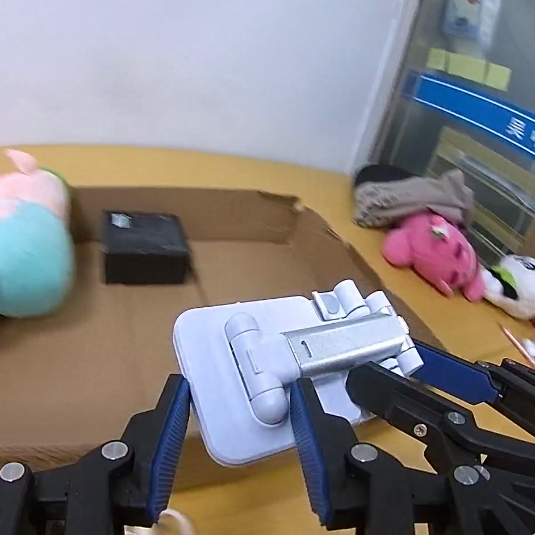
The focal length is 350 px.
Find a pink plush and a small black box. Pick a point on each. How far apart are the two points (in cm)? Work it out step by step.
Pink plush: at (431, 251), depth ≈ 54.7 cm
Small black box: at (143, 248), depth ≈ 36.3 cm
Difference in the image plane ≈ 44.2 cm
Depth difference = 54.7 - 36.3 = 18.4 cm
Total distance = √(difference in the image plane² + depth difference²) = √(44.2² + 18.4²) = 47.9 cm
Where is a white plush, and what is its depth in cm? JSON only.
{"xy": [521, 285], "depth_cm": 53.2}
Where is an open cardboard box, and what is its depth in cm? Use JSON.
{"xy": [283, 225], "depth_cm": 52.3}
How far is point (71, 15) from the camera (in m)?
0.548
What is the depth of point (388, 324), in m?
0.149
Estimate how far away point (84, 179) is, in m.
0.598
